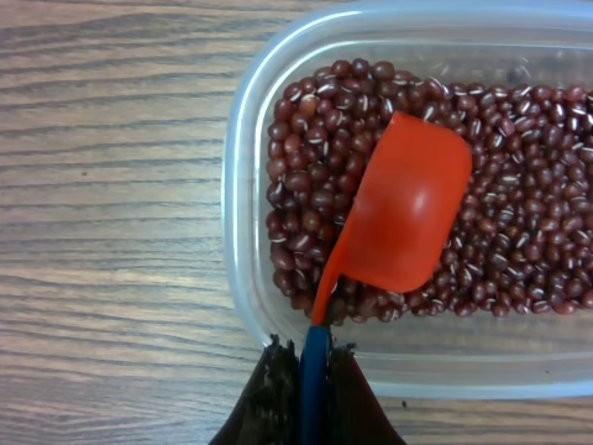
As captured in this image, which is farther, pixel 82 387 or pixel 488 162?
pixel 82 387

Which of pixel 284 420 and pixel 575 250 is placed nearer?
pixel 284 420

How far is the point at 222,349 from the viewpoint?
197mm

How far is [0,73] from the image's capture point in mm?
189

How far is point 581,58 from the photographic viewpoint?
17.7 cm

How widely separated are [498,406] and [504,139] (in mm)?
132

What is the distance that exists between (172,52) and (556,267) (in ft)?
0.623

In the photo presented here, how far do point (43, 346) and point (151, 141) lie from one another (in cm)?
11.2

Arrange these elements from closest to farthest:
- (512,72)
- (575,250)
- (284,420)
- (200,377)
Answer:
1. (284,420)
2. (575,250)
3. (512,72)
4. (200,377)

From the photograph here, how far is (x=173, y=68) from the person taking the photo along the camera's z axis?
0.186 meters

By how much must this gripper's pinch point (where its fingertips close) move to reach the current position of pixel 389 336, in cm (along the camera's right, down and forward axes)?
(4.0, 2.1, 9.8)

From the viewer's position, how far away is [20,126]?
0.191m

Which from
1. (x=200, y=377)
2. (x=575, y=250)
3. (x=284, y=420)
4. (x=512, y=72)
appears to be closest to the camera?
(x=284, y=420)

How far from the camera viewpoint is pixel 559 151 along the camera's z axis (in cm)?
15.2

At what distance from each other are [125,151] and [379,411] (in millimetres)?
169

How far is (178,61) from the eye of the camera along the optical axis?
186 mm

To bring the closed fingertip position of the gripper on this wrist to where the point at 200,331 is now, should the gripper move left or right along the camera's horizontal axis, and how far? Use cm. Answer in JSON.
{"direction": "left", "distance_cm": 5.2}

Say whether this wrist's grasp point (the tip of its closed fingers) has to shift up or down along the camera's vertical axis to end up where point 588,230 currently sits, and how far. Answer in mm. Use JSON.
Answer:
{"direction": "up", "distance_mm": 31}

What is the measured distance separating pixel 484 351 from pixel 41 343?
0.216 meters

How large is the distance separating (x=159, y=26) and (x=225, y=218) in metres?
0.093

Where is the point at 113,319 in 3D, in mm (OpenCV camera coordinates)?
(-88, 47, 197)

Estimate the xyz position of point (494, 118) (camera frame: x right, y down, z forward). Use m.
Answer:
(0.078, -0.041, 0.152)

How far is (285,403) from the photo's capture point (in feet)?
0.218

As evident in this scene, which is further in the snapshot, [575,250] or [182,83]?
[182,83]

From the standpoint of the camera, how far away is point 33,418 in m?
0.203

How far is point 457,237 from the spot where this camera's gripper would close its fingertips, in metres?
0.095

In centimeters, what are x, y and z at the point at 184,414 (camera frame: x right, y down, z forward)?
(-5.5, 9.4, 20.0)
